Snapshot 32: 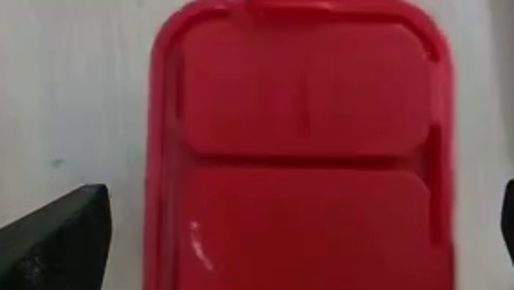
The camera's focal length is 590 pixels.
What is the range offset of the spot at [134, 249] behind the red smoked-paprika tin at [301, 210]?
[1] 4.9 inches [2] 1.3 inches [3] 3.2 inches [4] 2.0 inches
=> 3
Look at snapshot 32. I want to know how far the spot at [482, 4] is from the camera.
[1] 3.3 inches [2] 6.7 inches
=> 2
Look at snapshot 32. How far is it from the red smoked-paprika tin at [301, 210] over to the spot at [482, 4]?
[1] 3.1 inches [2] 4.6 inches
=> 2
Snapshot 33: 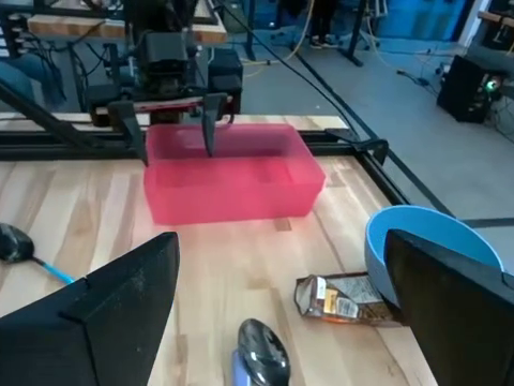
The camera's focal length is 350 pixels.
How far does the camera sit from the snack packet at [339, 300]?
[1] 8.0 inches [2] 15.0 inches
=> 2
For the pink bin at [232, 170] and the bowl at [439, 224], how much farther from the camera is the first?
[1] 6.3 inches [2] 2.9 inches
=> 1
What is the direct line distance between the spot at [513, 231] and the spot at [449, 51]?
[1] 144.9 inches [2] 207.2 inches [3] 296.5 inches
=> 1
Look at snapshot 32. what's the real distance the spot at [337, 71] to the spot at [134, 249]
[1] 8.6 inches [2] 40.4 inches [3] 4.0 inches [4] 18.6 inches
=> 3
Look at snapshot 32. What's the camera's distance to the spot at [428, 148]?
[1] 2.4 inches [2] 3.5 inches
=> 2
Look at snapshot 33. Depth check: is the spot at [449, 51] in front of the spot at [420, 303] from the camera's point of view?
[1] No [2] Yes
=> 1
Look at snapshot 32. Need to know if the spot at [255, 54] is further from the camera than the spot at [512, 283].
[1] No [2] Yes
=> 1
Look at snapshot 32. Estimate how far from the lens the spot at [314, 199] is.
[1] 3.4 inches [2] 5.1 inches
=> 1
